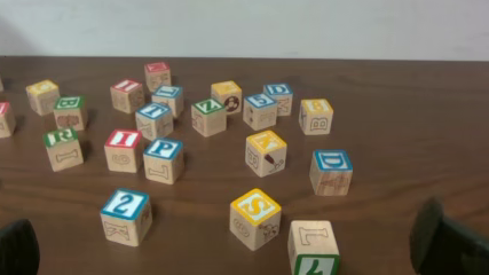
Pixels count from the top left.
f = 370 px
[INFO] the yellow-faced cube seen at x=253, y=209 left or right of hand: right
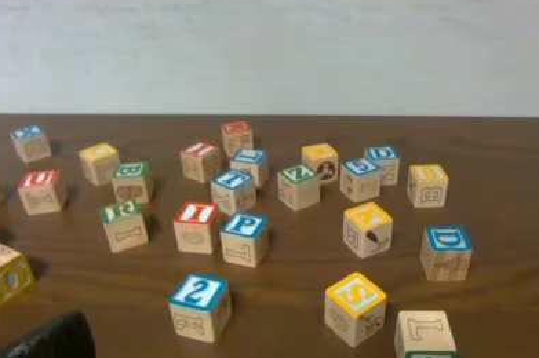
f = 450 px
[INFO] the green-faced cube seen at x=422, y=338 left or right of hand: right
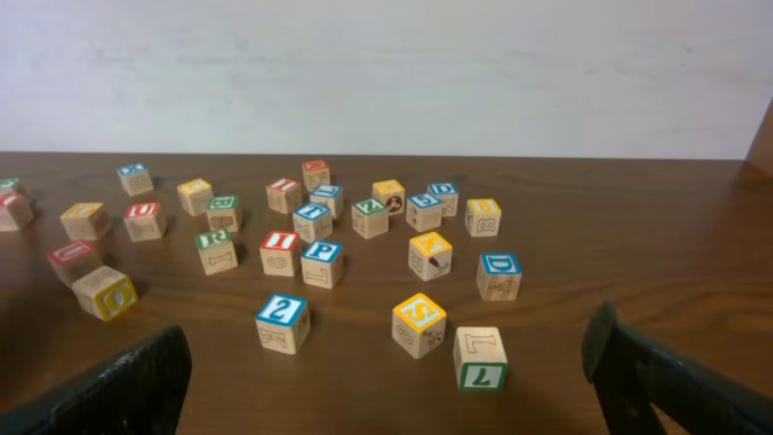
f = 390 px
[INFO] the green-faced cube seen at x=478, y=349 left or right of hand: right
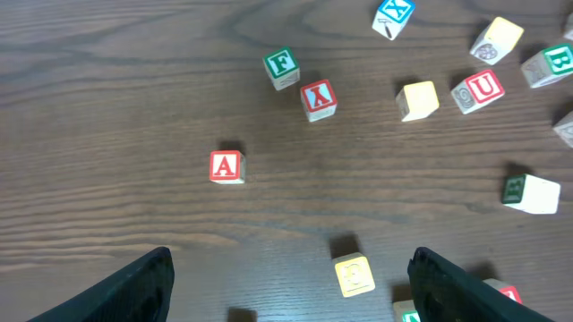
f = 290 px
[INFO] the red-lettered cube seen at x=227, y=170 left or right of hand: left
